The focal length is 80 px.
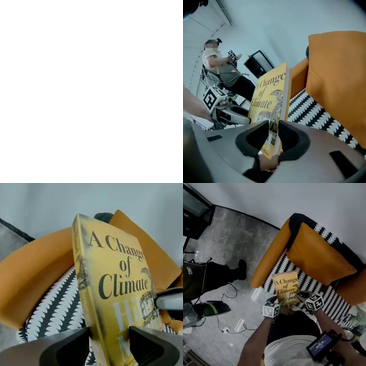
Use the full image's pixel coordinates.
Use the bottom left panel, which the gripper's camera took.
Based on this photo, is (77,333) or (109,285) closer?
(77,333)

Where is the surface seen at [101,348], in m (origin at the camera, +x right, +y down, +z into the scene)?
(0.008, 0.082, 0.073)

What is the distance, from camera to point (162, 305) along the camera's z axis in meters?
0.12

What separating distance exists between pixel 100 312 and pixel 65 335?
42 mm

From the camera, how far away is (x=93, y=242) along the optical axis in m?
0.11

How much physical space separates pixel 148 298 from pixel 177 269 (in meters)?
0.30

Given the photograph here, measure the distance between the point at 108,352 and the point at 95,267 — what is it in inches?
4.06

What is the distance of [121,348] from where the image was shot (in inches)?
3.10

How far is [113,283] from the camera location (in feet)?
0.33

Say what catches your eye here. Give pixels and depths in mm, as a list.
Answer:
- book (113,295): 97 mm

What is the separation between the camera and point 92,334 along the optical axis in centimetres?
8.5

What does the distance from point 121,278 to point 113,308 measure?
4.2 cm

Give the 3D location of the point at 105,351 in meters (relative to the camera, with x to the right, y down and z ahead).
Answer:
(0.012, 0.086, 0.072)

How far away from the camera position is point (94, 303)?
0.09 metres

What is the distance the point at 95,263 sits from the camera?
0.335 ft

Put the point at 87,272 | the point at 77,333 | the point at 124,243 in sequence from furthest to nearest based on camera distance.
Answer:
the point at 124,243, the point at 87,272, the point at 77,333

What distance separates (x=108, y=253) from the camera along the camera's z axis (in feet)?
0.37
